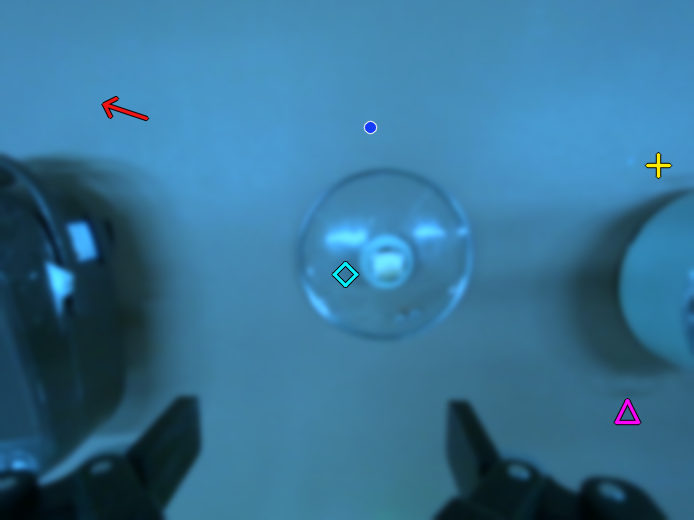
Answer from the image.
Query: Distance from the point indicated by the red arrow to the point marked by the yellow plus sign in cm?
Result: 75.3
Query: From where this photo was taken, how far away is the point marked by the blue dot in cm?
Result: 56.1
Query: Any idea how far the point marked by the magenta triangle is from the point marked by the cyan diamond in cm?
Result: 47.3
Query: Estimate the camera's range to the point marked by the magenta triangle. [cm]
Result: 62.7
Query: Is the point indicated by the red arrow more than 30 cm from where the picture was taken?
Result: yes
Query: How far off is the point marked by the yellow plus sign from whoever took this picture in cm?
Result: 56.4
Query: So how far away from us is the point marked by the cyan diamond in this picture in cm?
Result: 59.2
